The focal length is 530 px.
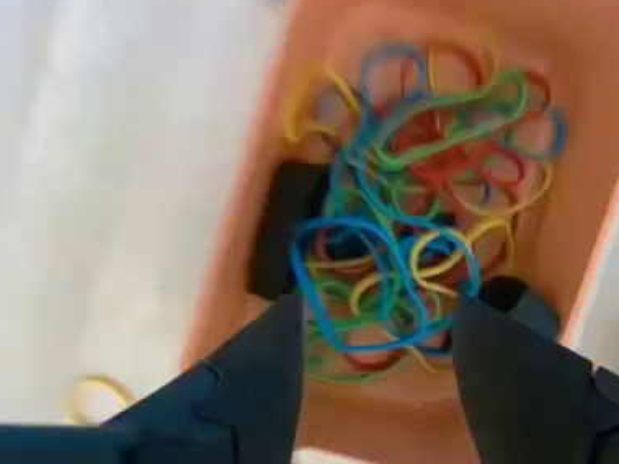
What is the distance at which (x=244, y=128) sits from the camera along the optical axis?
0.786ft

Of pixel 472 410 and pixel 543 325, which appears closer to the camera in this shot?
pixel 472 410

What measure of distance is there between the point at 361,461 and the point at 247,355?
0.147 metres

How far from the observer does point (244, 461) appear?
0.200 ft

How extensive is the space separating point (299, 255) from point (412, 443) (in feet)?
0.306

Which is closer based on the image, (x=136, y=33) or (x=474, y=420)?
(x=474, y=420)

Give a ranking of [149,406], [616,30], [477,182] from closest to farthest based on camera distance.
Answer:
[149,406]
[616,30]
[477,182]

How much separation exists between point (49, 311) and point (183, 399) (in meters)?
0.207

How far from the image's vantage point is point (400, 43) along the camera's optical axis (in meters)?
0.234

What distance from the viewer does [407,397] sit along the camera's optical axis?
24.9 cm

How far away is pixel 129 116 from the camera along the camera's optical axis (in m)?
0.236

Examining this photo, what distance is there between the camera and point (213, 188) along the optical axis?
241 mm

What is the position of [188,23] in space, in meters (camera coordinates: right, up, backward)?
(-0.054, 0.093, -0.234)

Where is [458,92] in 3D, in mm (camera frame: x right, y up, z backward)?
(66, 62, -235)

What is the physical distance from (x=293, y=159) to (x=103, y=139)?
8.8cm

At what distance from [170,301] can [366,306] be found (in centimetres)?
9.1

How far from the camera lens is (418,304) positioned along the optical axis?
0.216 meters

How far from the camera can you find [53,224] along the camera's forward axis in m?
0.238

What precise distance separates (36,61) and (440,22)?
0.179 metres

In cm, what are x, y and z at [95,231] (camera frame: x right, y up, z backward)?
(-9.7, 0.0, -24.0)

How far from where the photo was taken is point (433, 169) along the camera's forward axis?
0.222 metres

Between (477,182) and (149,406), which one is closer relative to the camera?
(149,406)

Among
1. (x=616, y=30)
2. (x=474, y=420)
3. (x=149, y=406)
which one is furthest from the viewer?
(x=616, y=30)
